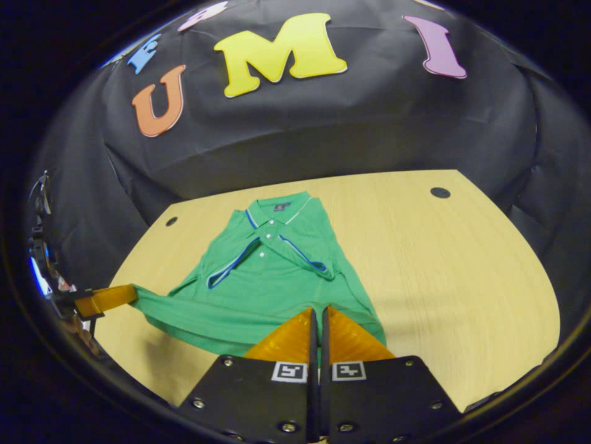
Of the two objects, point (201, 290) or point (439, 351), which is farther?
point (201, 290)

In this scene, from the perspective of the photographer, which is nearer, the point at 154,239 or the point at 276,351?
the point at 276,351

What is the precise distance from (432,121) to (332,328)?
0.60 meters

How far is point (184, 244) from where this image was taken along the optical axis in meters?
0.45

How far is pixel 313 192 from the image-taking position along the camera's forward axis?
513 mm

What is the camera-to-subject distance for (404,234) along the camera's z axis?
31.1 centimetres

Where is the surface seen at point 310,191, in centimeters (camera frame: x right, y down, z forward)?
(4.0, -9.3, 52.5)

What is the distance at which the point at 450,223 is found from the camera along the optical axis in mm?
297

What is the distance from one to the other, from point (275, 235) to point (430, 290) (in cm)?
29.3

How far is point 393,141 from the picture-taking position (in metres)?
0.46

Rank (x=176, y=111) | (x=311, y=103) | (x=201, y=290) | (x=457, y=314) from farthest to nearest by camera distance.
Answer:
(x=176, y=111) → (x=311, y=103) → (x=201, y=290) → (x=457, y=314)

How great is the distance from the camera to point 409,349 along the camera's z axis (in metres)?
0.16

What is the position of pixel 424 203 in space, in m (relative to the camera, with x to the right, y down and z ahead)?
(0.282, -0.050, 0.367)

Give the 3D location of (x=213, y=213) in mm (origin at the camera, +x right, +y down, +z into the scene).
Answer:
(-244, -31, 553)

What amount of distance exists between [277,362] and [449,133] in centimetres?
66.5

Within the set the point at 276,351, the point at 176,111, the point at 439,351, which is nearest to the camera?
the point at 276,351

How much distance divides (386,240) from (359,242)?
0.05 metres

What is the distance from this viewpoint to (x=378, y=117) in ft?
1.38

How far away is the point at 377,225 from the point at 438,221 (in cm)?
12.8

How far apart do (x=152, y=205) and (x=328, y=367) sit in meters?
1.00

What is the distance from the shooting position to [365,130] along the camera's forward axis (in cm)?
45.5

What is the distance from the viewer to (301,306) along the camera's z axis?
0.24 metres
